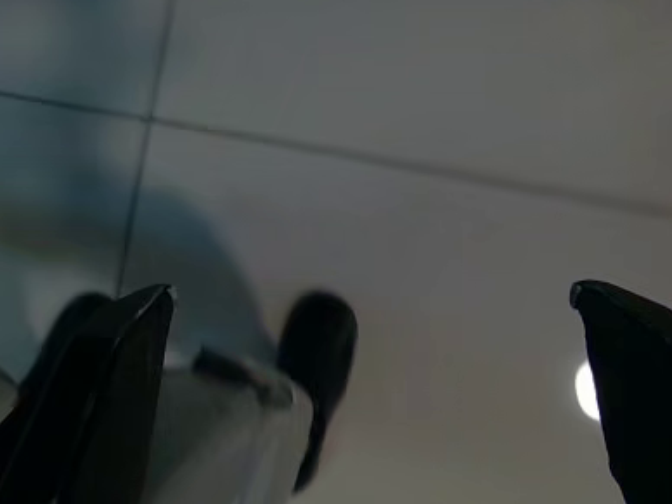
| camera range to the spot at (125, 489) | 8.9 cm |
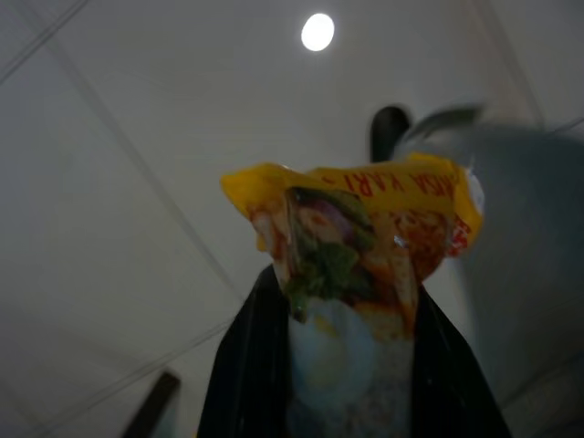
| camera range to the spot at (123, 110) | 59.6 cm |
